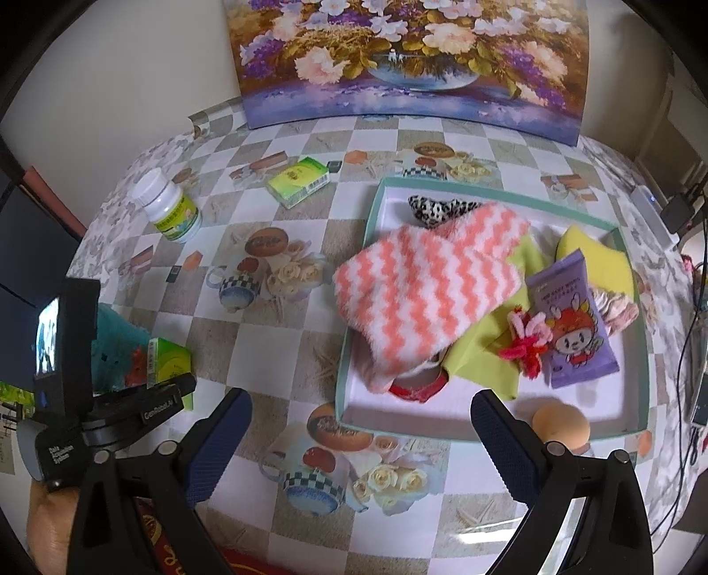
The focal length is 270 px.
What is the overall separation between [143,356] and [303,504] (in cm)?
20.4

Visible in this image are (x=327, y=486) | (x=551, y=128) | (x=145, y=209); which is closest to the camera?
(x=327, y=486)

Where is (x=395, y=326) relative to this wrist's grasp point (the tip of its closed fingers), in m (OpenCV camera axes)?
(0.020, -0.028, 0.027)

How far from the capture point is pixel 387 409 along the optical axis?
198mm

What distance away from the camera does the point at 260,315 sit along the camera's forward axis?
0.807 feet

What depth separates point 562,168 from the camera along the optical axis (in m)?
0.273

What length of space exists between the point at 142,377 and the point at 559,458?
31.6cm

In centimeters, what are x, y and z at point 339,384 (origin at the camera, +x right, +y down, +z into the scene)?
(-1.3, 5.1, 18.4)

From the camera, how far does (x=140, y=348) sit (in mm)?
200

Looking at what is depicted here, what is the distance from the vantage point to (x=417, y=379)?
19.1 centimetres

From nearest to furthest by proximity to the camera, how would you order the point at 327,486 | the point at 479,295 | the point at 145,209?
the point at 479,295 < the point at 327,486 < the point at 145,209

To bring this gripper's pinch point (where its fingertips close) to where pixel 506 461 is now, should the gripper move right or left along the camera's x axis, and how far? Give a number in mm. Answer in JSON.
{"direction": "right", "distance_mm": 49}

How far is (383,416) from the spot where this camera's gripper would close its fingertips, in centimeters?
8.2

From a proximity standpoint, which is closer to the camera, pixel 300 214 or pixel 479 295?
pixel 479 295

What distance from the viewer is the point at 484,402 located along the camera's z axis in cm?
9.4

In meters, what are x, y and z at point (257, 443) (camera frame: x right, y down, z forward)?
(-0.087, 0.113, 0.201)

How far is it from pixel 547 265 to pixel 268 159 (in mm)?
386

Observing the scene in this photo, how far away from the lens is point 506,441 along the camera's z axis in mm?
74

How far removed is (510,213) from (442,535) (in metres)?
0.258

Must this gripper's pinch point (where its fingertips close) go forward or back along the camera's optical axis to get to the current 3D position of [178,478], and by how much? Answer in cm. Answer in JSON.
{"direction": "back", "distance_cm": 7.5}

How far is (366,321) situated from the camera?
0.160 metres

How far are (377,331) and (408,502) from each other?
140mm

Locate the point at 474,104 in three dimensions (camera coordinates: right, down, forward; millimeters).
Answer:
(180, -322, 303)

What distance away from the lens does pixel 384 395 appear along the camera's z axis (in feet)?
0.663

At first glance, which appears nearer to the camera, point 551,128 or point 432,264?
point 432,264

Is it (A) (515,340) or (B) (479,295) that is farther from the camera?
(A) (515,340)

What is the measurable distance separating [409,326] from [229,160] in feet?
1.350
